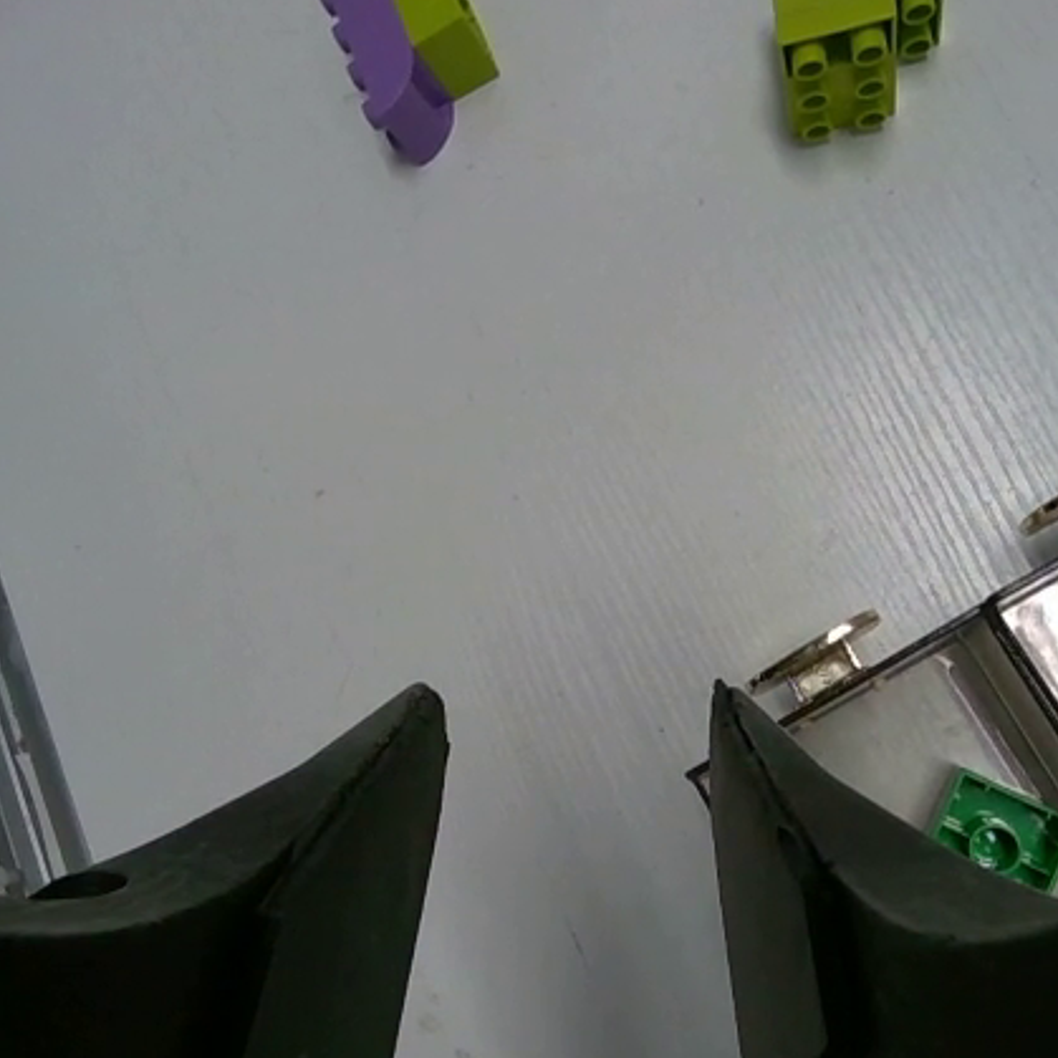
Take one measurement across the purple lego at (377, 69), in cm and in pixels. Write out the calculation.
Actual size ≈ 2.1 cm
Edge pixels: (355, 82), (412, 50)
Size in the image = sqrt((412 - 355)^2 + (82 - 50)^2) = 65 px
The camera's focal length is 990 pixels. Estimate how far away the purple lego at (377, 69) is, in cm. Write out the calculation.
Distance = focal length * actual size / size in the image = 990 * 2.1 / 65 = 32.0 cm
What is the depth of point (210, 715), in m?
0.34
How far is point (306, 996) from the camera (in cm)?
8.4
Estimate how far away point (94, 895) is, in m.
0.07
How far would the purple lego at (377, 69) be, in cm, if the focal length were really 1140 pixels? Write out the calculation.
Distance = focal length * actual size / size in the image = 1140 * 2.1 / 65 = 36.8 cm
